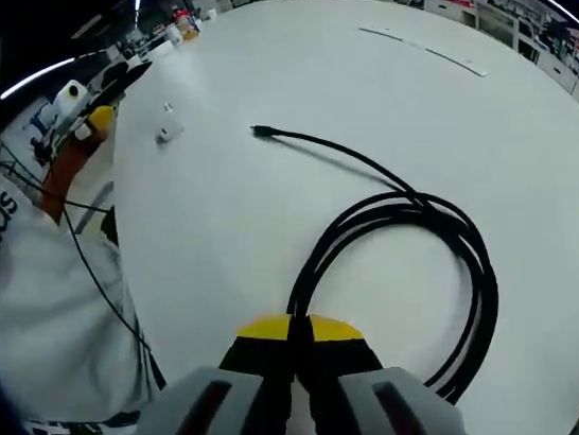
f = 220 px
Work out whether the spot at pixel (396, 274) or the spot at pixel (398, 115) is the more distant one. The spot at pixel (398, 115) is the more distant one.
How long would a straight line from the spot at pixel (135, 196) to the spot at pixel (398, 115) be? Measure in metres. Around 0.311 m, point to point.
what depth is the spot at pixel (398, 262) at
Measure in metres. Its depth is about 0.132 m.
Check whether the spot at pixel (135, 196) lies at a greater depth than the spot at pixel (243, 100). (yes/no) no
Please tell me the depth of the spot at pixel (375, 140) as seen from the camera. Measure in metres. It's roughly 0.184 m from the lens.
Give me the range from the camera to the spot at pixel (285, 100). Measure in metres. Roughly 0.241 m from the viewpoint.
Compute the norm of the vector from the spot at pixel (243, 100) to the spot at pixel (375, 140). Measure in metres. Somewhere around 0.181 m.
